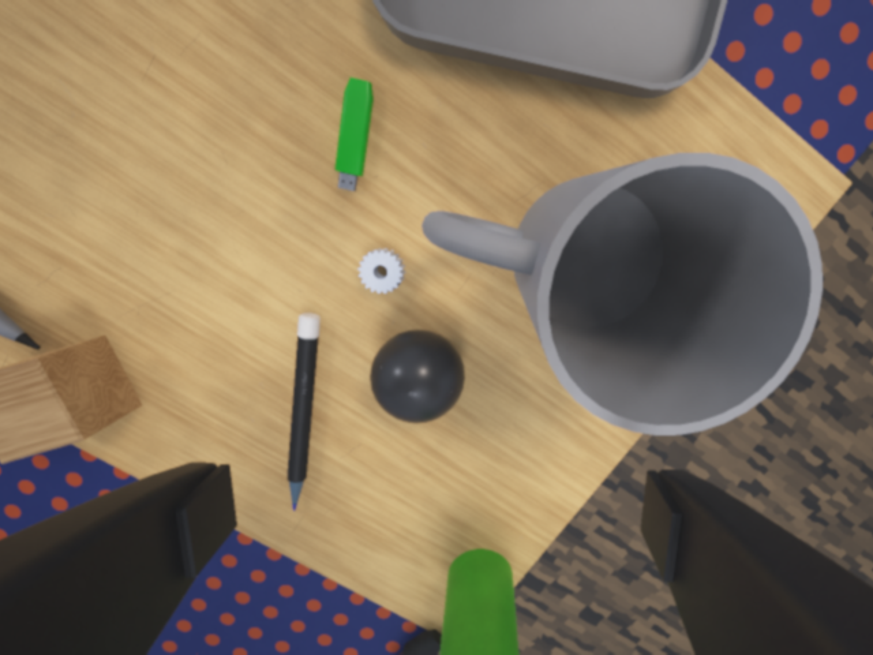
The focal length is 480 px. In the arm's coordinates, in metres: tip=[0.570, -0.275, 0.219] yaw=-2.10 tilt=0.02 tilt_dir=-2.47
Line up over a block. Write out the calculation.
Block: pixel (49, 399)
Spot straight below the gripper: (464, 336)
Offset right in the picture ≈ -0.169 m
Offset up in the picture ≈ -0.019 m
Picture right, in the arm's axes = (cos(yaw), sin(yaw)) = (cos(-2.10), sin(-2.10)) = (-0.505, -0.863)
Picture up, in the arm's axes = (-sin(yaw), cos(yaw)) = (0.863, -0.505)
Move = offset right × picture right + offset up × picture up = -0.169 × (-0.505, -0.863) + (-0.019) × (0.863, -0.505) = (0.069, 0.155) m
New position = tip + move = (0.570, -0.275) + (0.069, 0.155) = (0.639, -0.120) m
Distance to move = √(0.069² + 0.155²) = 0.170 m
Lined up already (within 0.02 m)? 0.170 ≥ 0.02, so no
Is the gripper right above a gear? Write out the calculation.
Gear: pixel (374, 274)
Spot straight below the gripper: (464, 336)
Offset right in the picture ≈ -0.040 m
Offset up in the picture ≈ 0.031 m
Picture right, in the arm's axes = (cos(yaw), sin(yaw)) = (cos(-2.10), sin(-2.10)) = (-0.505, -0.863)
Picture up, in the arm's axes = (-sin(yaw), cos(yaw)) = (0.863, -0.505)
Move = offset right × picture right + offset up × picture up = -0.040 × (-0.505, -0.863) + 0.031 × (0.863, -0.505) = (0.047, 0.019) m
New position = tip + move = (0.570, -0.275) + (0.047, 0.019) = (0.617, -0.256) m
Distance to move = √(0.047² + 0.019²) = 0.051 m
Lined up (within 0.02 m)? 0.051 ≥ 0.02, so no
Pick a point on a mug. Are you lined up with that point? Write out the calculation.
Mug: pixel (659, 287)
Spot straight below the gripper: (464, 336)
Offset right in the picture ≈ 0.091 m
Offset up in the picture ≈ 0.028 m
Picture right, in the arm's axes = (cos(yaw), sin(yaw)) = (cos(-2.10), sin(-2.10)) = (-0.505, -0.863)
Picture up, in the arm's axes = (-sin(yaw), cos(yaw)) = (0.863, -0.505)
Move = offset right × picture right + offset up × picture up = 0.091 × (-0.505, -0.863) + 0.028 × (0.863, -0.505) = (-0.022, -0.093) m
New position = tip + move = (0.570, -0.275) + (-0.022, -0.093) = (0.548, -0.368) m
Distance to move = √((-0.022)² + (-0.093)²) = 0.096 m
Lined up (within 0.02 m)? 0.096 ≥ 0.02, so no
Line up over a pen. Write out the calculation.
Pen: pixel (302, 403)
Spot straight below the gripper: (464, 336)
Offset right in the picture ≈ -0.078 m
Offset up in the picture ≈ -0.033 m
Picture right, in the arm's axes = (cos(yaw), sin(yaw)) = (cos(-2.10), sin(-2.10)) = (-0.505, -0.863)
Picture up, in the arm's axes = (-sin(yaw), cos(yaw)) = (0.863, -0.505)
Move = offset right × picture right + offset up × picture up = -0.078 × (-0.505, -0.863) + (-0.033) × (0.863, -0.505) = (0.011, 0.084) m
New position = tip + move = (0.570, -0.275) + (0.011, 0.084) = (0.581, -0.191) m
Distance to move = √(0.011² + 0.084²) = 0.085 m
Lined up already (within 0.02 m)? 0.085 ≥ 0.02, so no
